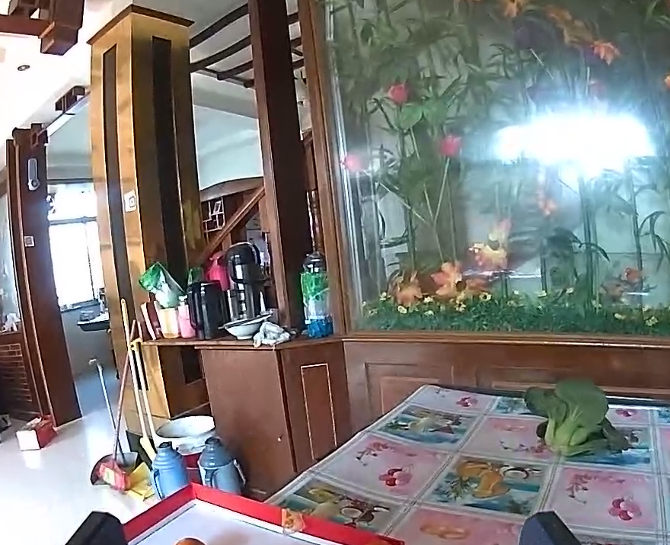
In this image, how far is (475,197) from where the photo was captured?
1.53 metres

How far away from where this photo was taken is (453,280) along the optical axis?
156.4 cm

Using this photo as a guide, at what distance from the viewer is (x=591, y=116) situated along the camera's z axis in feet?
4.29

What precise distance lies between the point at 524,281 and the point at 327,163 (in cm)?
82.3

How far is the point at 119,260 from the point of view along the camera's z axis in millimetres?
2250

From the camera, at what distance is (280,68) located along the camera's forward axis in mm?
1889

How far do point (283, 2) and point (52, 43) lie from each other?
45.32 inches

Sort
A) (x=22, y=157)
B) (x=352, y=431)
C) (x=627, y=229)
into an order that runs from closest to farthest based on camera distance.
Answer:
1. (x=627, y=229)
2. (x=352, y=431)
3. (x=22, y=157)

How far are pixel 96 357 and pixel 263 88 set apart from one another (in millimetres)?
3491

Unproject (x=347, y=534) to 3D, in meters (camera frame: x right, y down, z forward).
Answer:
(0.013, 0.242, 0.388)

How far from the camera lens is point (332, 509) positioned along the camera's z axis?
476 millimetres

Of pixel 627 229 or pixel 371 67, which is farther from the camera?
pixel 371 67

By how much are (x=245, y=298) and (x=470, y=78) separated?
1287 millimetres

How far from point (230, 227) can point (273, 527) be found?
196.9cm

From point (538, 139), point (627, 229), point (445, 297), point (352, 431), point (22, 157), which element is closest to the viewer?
point (627, 229)

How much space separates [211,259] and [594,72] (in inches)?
72.72

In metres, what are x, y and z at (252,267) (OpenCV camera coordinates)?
(-0.366, -0.025, 2.078)

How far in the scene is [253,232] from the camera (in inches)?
91.77

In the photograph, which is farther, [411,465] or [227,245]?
[227,245]

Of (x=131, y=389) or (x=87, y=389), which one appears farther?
(x=87, y=389)

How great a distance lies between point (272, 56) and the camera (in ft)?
6.10

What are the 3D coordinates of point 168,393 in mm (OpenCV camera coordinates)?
(-825, 574, 2159)

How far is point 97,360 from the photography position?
407.7 cm
